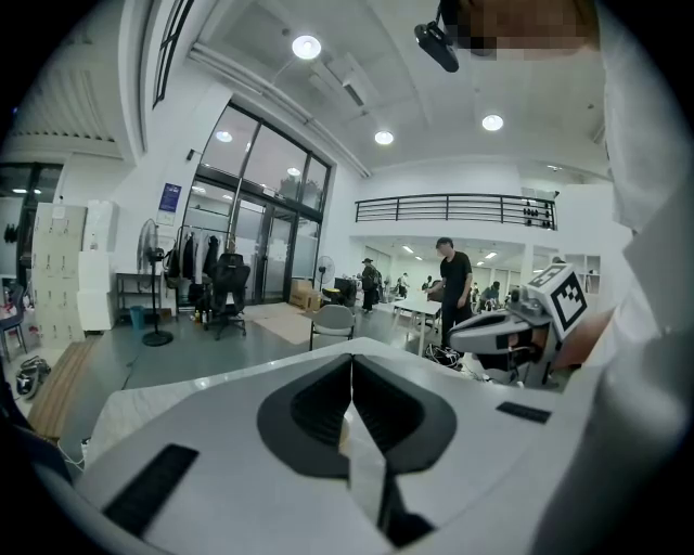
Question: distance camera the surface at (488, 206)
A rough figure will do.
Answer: Estimated at 129 inches.

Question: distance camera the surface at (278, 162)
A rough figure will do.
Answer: Estimated at 135 inches.

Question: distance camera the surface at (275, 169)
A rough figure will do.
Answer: Estimated at 135 inches.

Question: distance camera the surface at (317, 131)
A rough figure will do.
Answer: Estimated at 139 inches.

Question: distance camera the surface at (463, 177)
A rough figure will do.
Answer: Estimated at 143 inches.

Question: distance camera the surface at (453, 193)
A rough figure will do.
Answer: Estimated at 151 inches.

